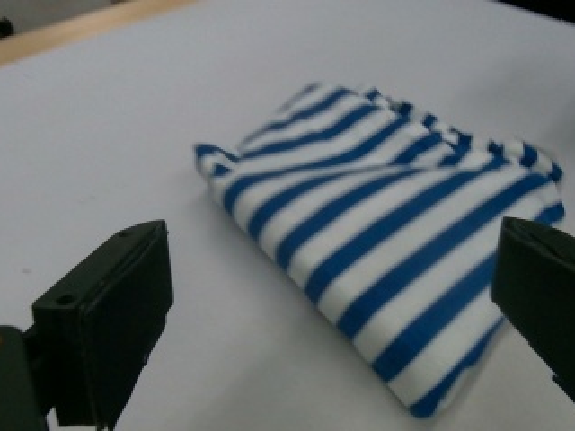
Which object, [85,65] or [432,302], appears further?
[85,65]

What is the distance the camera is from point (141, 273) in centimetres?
7.7

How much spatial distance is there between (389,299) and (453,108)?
201 millimetres

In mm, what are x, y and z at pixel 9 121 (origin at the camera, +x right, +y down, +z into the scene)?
(-197, -67, 275)

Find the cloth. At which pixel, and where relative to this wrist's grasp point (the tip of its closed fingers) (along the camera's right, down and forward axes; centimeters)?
(412, 261), offset (4.5, 1.3, 5.7)

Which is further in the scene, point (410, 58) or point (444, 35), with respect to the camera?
point (444, 35)

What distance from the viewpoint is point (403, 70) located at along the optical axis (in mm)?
336

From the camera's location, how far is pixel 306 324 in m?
0.178

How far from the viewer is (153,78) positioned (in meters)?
0.319

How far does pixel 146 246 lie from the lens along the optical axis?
0.266 feet

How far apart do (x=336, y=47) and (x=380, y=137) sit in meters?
0.156

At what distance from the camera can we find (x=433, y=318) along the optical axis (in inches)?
6.17

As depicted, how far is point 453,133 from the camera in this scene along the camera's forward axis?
26.1 cm

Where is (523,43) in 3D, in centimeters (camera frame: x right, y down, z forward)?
(23.1, -16.8, 37.6)

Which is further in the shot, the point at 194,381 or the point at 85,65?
the point at 85,65

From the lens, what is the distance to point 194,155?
0.798ft

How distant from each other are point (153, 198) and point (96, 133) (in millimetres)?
81

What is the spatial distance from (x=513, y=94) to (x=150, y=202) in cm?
29.3
